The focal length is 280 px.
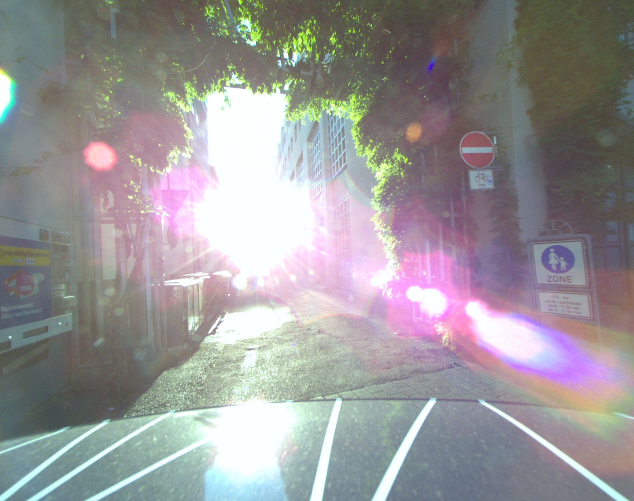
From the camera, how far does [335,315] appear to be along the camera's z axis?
8524 mm

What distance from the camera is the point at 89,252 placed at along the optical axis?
151 inches

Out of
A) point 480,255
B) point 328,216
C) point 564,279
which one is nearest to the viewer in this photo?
point 564,279

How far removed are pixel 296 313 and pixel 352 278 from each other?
118 inches

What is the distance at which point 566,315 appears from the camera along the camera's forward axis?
330 cm

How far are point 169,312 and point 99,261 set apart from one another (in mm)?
1402

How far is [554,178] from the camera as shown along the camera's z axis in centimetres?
428

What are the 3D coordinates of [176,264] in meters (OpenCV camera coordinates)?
(-4.23, 0.44, 8.94)

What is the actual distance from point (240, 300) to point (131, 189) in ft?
38.3

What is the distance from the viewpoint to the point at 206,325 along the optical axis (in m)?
8.40

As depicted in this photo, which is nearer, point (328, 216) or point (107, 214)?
point (107, 214)

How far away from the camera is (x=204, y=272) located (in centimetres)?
1541

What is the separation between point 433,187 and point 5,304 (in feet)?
17.0

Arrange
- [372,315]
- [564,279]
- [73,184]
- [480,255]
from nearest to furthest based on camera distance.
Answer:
[564,279] < [73,184] < [480,255] < [372,315]

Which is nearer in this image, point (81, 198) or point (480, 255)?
point (81, 198)

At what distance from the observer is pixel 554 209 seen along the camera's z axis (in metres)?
4.33

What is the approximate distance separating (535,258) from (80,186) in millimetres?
6162

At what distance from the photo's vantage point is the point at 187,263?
10.6 metres

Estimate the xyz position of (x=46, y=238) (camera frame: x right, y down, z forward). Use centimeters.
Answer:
(-320, -14, 363)

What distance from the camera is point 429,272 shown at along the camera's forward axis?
15.6 feet

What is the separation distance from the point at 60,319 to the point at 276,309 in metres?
8.25

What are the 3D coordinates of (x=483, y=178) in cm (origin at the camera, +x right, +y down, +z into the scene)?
(252, -108, 401)

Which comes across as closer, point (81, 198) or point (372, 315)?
point (81, 198)
